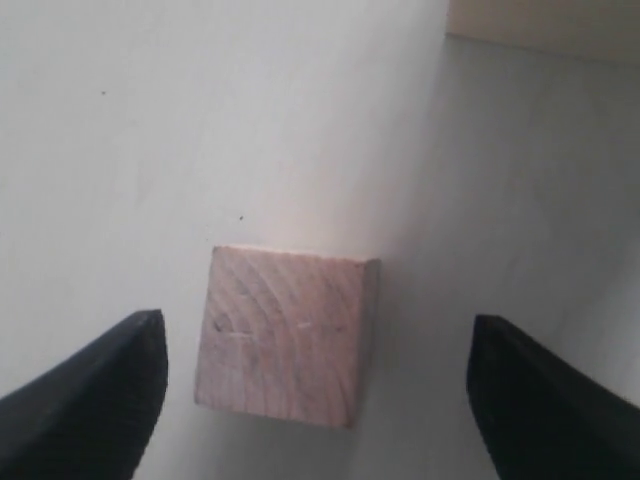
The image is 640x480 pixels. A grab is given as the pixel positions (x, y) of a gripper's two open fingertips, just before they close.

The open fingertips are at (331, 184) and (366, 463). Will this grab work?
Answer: Yes

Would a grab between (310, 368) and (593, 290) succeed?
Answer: No

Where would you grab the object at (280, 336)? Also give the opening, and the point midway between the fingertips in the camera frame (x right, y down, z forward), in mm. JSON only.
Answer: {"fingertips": [[186, 369], [437, 286]], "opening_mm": 79, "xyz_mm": [-3, 32, 143]}

